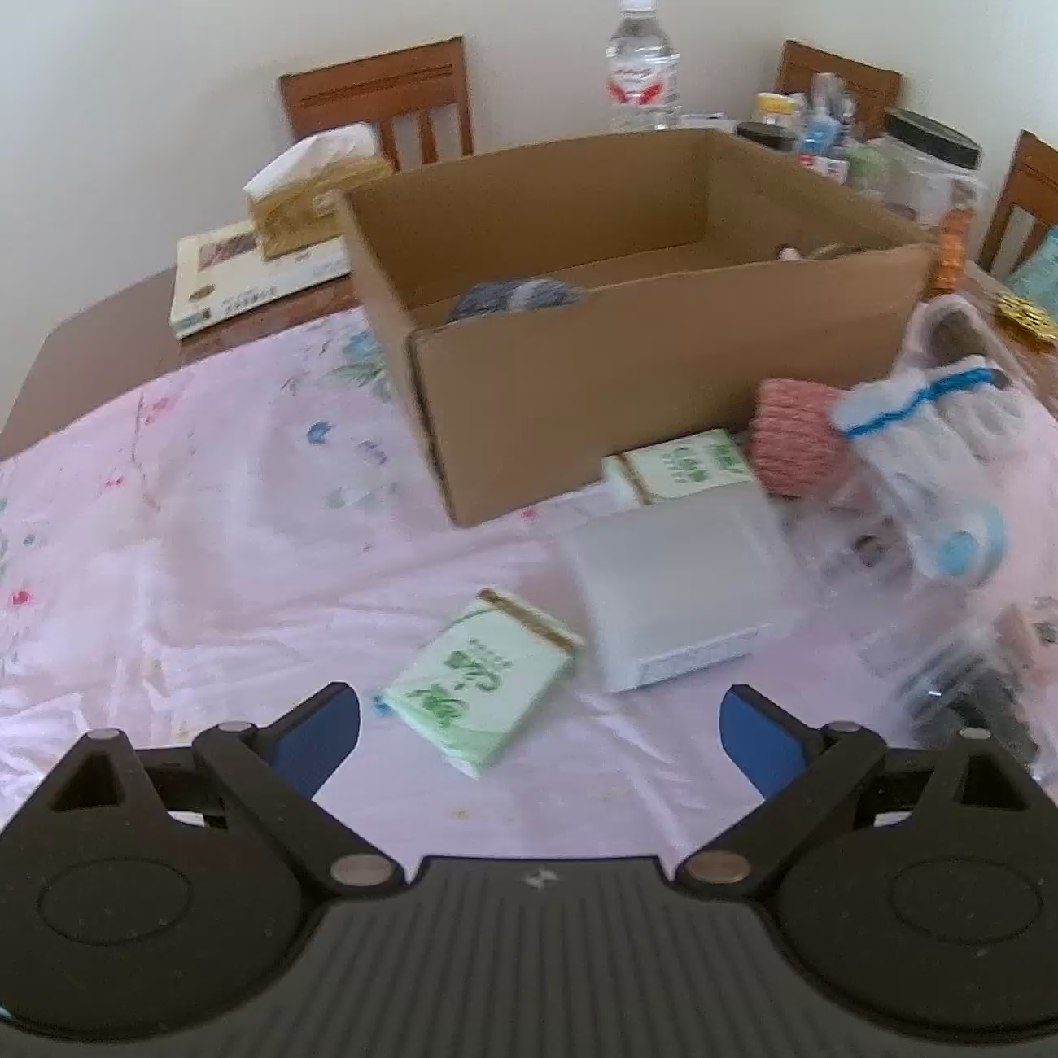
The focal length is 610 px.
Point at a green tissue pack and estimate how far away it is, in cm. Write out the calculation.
Pixel: (483, 679)
Endpoints: (426, 740), (540, 610)
Size in pixels = √((540 − 426)² + (740 − 610)²) = 173 px
Actual size ≈ 6.4 cm
Distance from the camera = focal length × actual size / size in pixels = 610 × 6.4 / 173 = 22.6 cm
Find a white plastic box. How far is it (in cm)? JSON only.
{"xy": [672, 598], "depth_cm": 20.6}
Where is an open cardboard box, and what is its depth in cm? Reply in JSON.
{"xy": [652, 382], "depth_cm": 25.0}
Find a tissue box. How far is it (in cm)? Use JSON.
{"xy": [311, 194], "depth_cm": 42.6}
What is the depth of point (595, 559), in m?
0.22
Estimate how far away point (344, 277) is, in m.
0.46
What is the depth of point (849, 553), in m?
0.25
